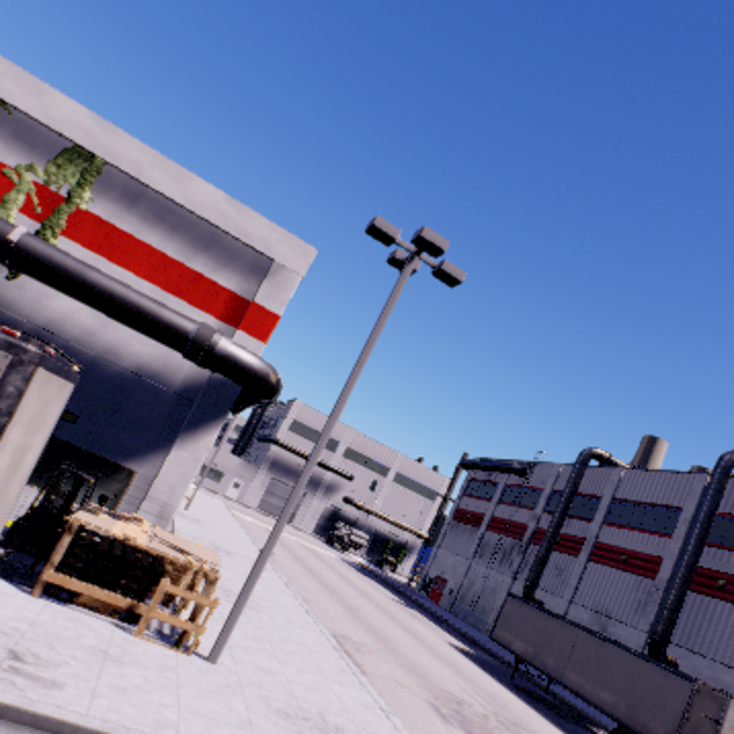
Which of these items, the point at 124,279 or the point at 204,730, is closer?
the point at 204,730

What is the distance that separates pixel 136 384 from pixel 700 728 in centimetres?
2184

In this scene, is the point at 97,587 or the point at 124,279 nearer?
the point at 97,587

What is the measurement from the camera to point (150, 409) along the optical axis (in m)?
20.2

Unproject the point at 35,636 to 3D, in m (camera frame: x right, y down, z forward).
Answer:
(-5.18, 4.37, 10.87)

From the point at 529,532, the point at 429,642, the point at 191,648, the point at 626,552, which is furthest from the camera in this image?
the point at 529,532

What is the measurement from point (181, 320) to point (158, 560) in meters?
7.03

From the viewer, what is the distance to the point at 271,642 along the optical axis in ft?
55.7

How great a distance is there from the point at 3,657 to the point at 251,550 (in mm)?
26982

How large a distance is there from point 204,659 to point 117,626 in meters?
1.76

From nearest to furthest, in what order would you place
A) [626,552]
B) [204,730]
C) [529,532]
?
[204,730] → [626,552] → [529,532]

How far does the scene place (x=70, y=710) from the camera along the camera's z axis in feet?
28.5

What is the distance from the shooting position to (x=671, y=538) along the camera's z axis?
36.3 m

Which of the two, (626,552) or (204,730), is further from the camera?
(626,552)

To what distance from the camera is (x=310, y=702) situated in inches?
521

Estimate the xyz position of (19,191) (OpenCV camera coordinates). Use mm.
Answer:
(-9183, -4551, 19851)

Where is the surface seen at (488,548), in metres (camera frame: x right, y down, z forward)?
(10.92, 16.19, 55.51)

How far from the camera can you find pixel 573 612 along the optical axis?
40972mm

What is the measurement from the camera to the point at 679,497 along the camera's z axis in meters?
37.5

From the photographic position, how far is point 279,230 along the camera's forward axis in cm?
2146

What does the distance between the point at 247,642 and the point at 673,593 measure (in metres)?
25.3

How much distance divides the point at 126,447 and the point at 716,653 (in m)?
28.7

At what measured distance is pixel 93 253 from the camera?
20.3 meters
